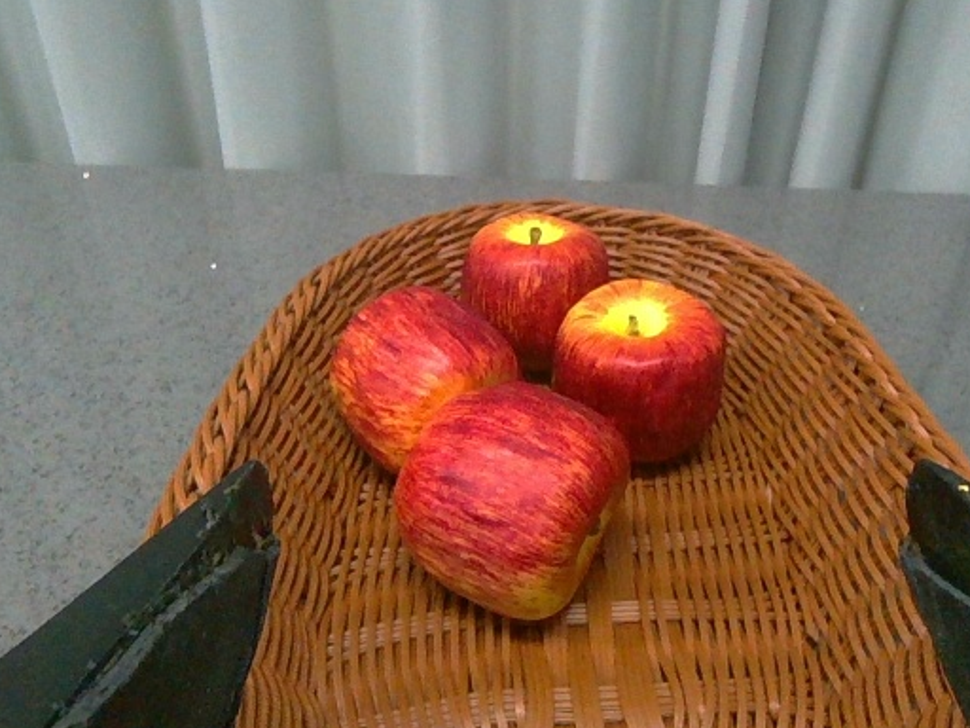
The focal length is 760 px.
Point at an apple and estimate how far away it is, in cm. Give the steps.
Position in the image: (512, 482)
Edges: (458, 591), (557, 395)
Apparent span = sqrt((557 - 458)^2 + (591 - 395)^2) = 220 px
Real span ≈ 6.6 cm
Depth = focal length * real span / apparent span = 760 * 6.6 / 220 = 22.8 cm
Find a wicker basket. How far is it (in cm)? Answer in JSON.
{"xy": [743, 618], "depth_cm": 24.6}
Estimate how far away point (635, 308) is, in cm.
29.2
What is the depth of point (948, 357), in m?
0.405
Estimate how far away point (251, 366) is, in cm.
27.3
